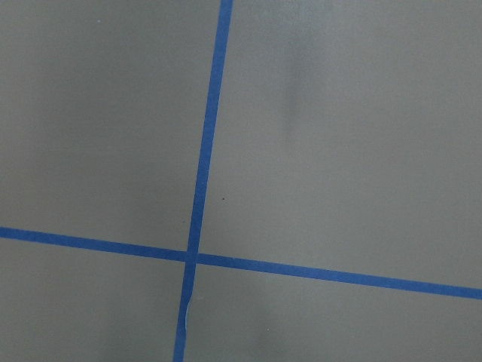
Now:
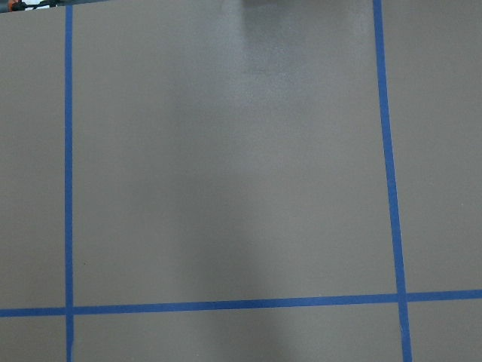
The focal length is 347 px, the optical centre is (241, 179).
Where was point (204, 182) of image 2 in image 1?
[415, 120]
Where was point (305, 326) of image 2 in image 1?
out of view
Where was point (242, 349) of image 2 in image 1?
[407, 338]
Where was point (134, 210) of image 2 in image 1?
[307, 139]
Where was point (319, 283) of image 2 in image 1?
out of view
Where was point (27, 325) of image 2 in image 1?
[128, 266]
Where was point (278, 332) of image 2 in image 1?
[456, 326]
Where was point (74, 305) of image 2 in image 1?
[200, 251]
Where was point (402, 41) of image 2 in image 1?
out of view
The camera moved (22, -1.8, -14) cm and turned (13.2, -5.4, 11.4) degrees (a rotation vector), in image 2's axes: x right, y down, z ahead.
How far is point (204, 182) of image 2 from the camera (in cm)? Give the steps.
Same point in image 1: (415, 120)
Lens distortion: small
Without the rotation = (415, 120) rotated by (-13.2, 5.4, -11.4) degrees = (445, 162)
Parallax in x = 445 − 204 = 241 px
Pixels from centre = 445 − 241 = 204 px
Depth = (focal length × move right − pixels from centre × move ahead) ÷ parallax = (347 × 22 − 204 × (-14)) ÷ 241 = (7634 − (-2856)) ÷ 241 = 10490 ÷ 241 = 43.5 cm
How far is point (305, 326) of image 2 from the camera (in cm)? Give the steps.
Same point in image 1: out of view, so can't triangulate
Depth ≈ 41.1 cm
